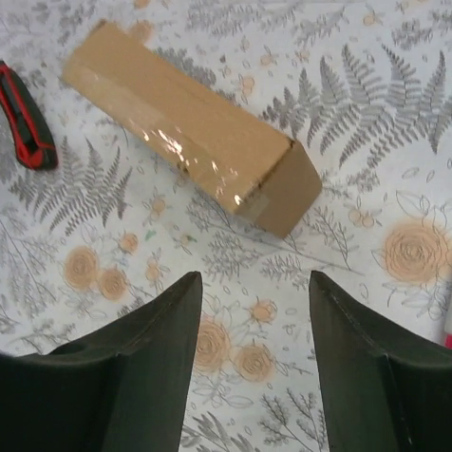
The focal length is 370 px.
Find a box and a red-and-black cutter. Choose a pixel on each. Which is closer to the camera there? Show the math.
Box: at (259, 173), depth ≈ 20.1 cm
Red-and-black cutter: at (35, 147), depth ≈ 37.2 cm
Compare the depths: 20.1 < 37.2
Closer to the camera: box
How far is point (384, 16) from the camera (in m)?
0.291
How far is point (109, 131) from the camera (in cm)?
36.4
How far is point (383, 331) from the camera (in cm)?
8.6
